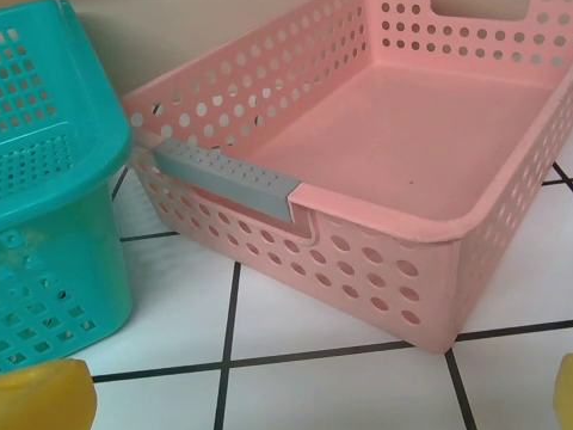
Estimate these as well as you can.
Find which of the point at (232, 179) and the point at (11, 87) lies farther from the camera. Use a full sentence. Between the point at (232, 179) and the point at (11, 87), the one lying at greater depth is the point at (11, 87).
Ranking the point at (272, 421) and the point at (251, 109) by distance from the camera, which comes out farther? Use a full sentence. Comparing the point at (251, 109) and the point at (272, 421), the more distant object is the point at (251, 109).
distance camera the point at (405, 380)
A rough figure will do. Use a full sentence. The distance between the camera and the point at (405, 380) comes out to 8 inches.
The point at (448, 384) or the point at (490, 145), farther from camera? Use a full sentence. Of the point at (448, 384) and the point at (490, 145), the more remote from the camera is the point at (490, 145).
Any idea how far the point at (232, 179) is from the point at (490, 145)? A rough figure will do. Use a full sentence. The distance separating the point at (232, 179) and the point at (490, 145) is roughly 8 inches.
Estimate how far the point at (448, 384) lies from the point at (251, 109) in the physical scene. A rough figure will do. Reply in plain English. Straight-line distance, the point at (251, 109) to the point at (448, 384): 9 inches.
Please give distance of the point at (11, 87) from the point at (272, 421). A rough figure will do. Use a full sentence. The straight-line distance between the point at (11, 87) and the point at (272, 421) is 15 inches.
